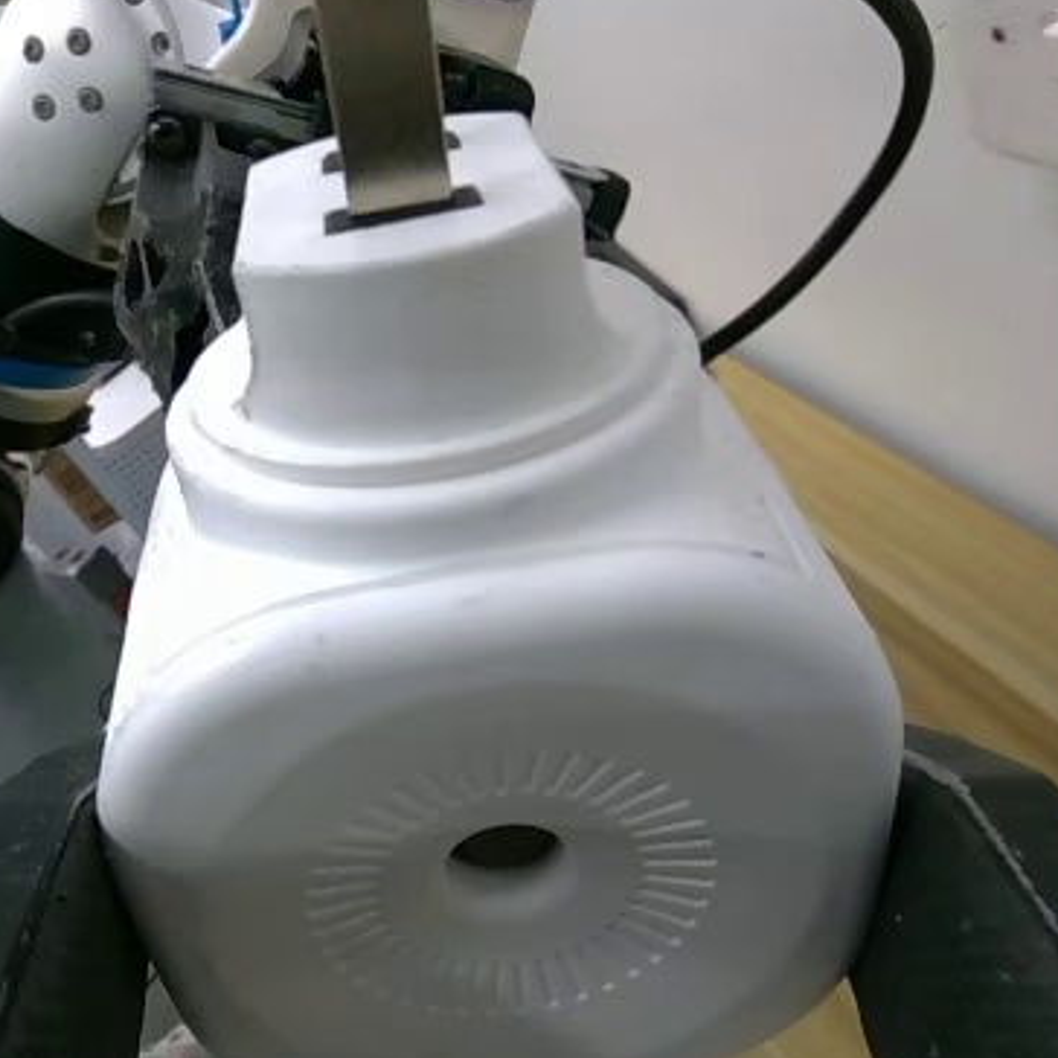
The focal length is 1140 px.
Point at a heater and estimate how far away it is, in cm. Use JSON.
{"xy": [498, 661], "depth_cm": 6.9}
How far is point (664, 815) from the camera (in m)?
0.078
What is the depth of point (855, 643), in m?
0.073
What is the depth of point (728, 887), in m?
0.083
